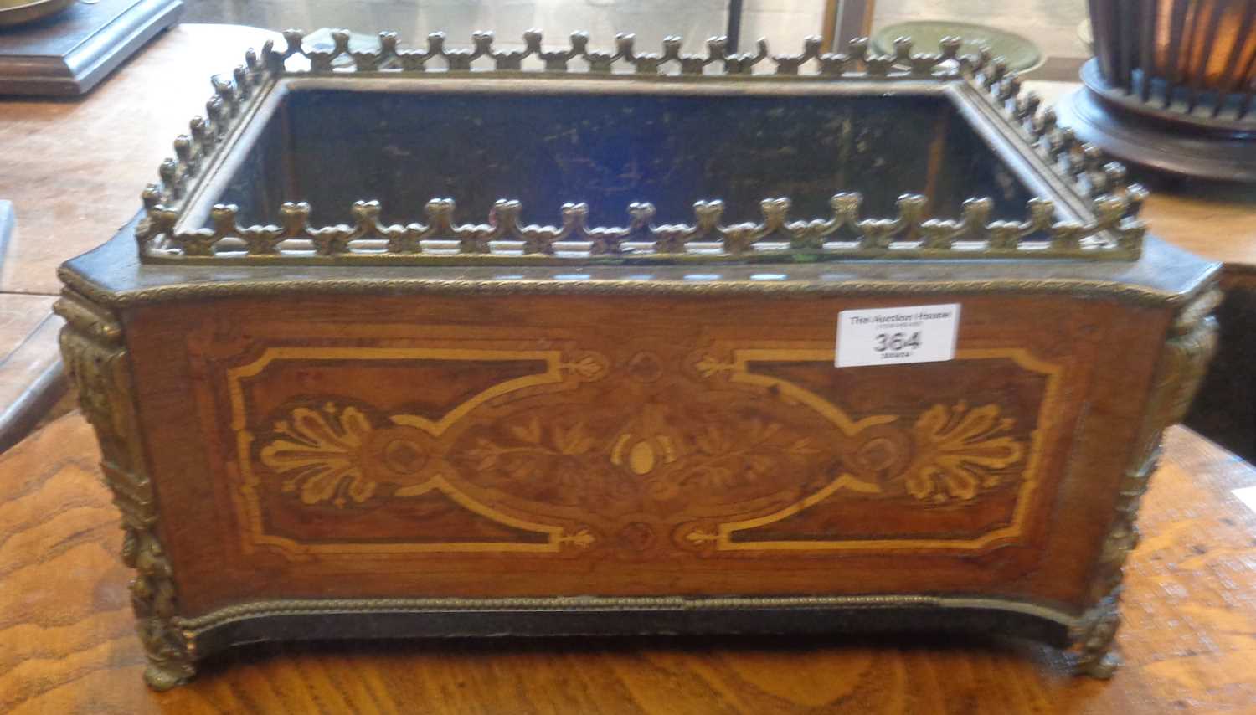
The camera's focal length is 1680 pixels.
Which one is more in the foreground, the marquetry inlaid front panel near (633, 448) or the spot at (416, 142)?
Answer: marquetry inlaid front panel near (633, 448)
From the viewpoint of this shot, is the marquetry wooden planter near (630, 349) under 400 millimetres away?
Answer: No.
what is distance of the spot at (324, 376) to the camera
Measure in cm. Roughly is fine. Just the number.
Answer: 50
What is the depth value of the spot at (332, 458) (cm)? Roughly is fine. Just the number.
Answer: 51
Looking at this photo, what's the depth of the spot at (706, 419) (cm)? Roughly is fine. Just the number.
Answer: 51
